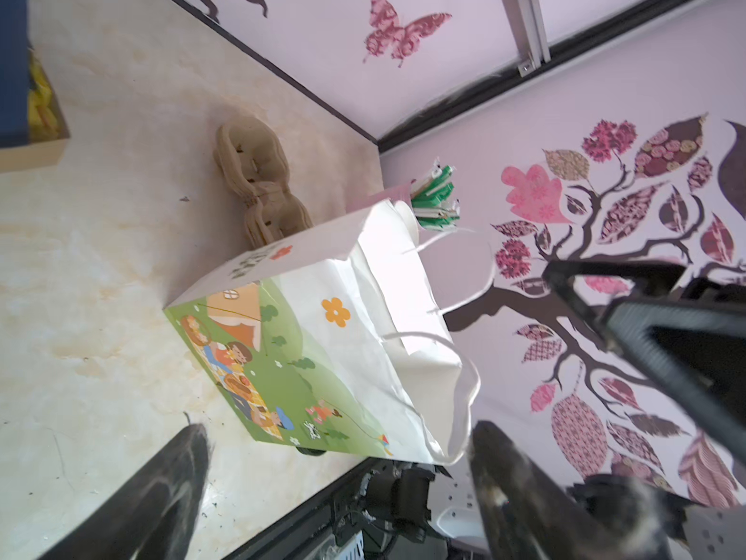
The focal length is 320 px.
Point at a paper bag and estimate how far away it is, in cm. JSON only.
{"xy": [320, 374], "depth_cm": 29.0}
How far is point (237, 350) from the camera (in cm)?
34.0
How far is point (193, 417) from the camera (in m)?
0.380
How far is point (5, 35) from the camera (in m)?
0.267
